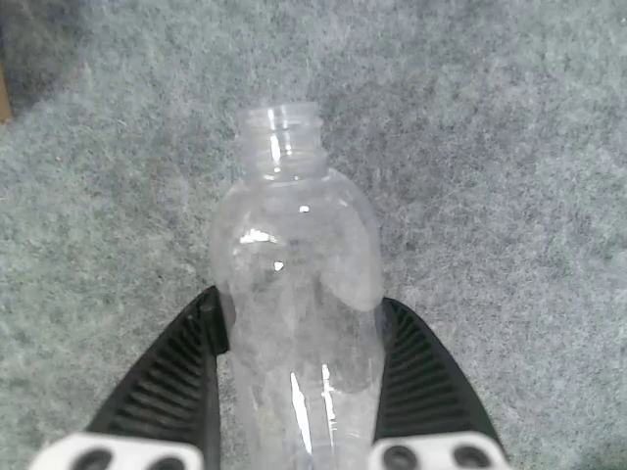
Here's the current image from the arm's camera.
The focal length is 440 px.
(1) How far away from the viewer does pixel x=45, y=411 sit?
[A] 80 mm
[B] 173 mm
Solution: B
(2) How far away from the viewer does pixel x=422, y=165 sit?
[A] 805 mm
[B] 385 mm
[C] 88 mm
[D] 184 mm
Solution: D
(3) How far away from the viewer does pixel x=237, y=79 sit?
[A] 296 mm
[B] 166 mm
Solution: B
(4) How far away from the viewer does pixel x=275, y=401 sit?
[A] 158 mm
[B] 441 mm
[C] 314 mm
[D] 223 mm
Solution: A
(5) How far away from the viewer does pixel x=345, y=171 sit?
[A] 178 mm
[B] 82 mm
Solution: A
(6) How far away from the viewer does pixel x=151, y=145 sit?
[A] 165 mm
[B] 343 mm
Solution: A
